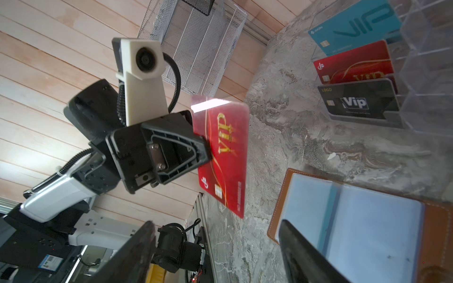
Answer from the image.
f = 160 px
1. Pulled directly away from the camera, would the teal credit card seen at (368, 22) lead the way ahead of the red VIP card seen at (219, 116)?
yes
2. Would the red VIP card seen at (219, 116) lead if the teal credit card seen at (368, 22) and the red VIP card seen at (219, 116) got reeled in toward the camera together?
yes
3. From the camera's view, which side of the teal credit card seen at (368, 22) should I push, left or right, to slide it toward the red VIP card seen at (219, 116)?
right
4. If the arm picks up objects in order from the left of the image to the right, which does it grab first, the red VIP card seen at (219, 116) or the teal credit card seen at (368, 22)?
the red VIP card
